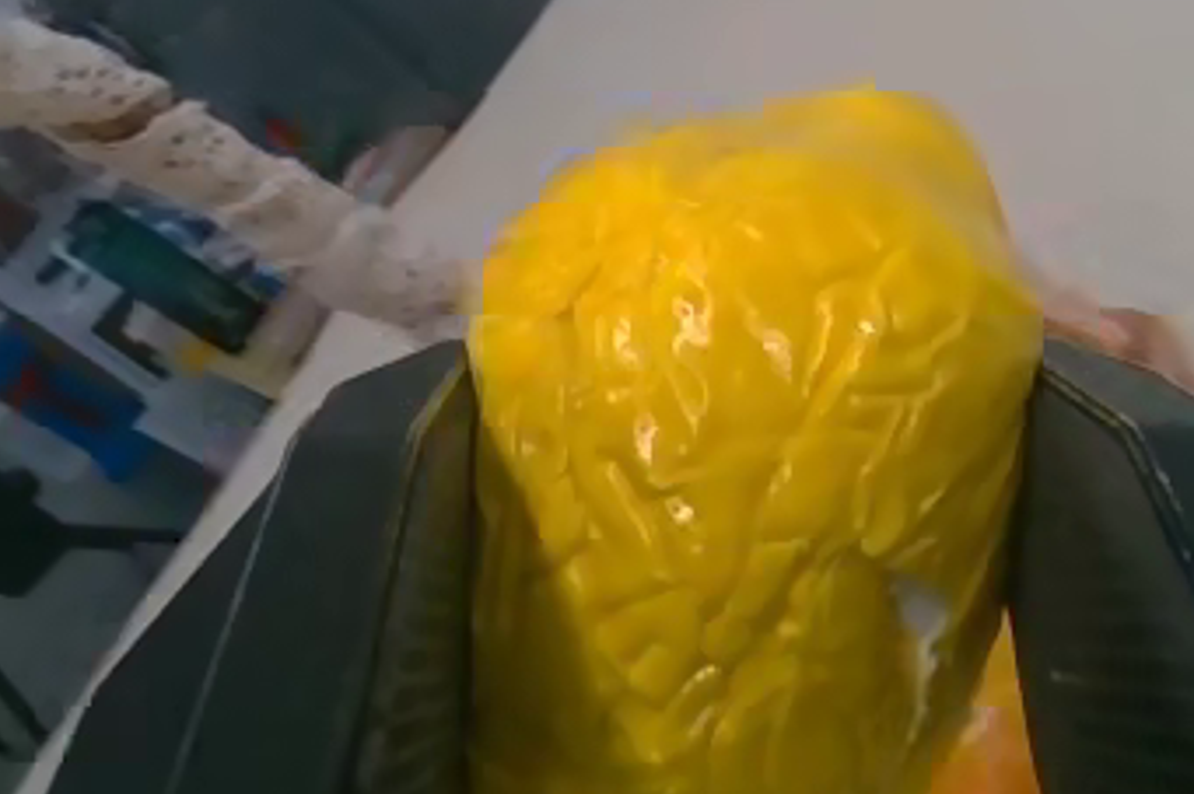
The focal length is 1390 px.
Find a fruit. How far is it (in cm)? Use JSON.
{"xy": [737, 466], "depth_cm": 7.9}
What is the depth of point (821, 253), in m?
0.082
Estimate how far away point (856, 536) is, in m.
0.080
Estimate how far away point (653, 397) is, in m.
0.080
